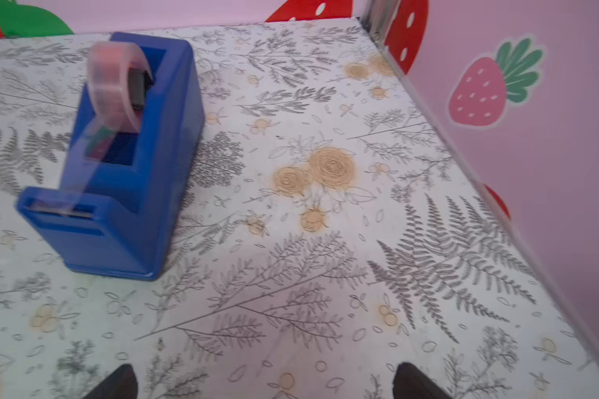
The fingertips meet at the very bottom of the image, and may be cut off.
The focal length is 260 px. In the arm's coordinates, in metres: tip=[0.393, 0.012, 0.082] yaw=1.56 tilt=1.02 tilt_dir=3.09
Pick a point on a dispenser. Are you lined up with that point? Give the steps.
Dispenser: at (133, 163)
Where the gripper would land, going straight down: (258, 391)
Error right in the image ≈ -0.079 m
Error up in the image ≈ 0.106 m
Image right, in the arm's axes = (cos(yaw), sin(yaw)) = (cos(1.56), sin(1.56)) = (0.011, 1.000)
Image up, in the arm's axes = (-sin(yaw), cos(yaw)) = (-1.000, 0.011)
Move = error right × image right + error up × image up = -0.079 × (0.011, 1.000) + 0.106 × (-1.000, 0.011) = (-0.107, -0.078) m
Target = tip + move = (0.393, 0.012) + (-0.107, -0.078) = (0.286, -0.066) m
Length of the move = √((-0.107)² + (-0.078)²) = 0.132 m
Lined up (within 0.02 m)? 0.132 ≥ 0.02, so no
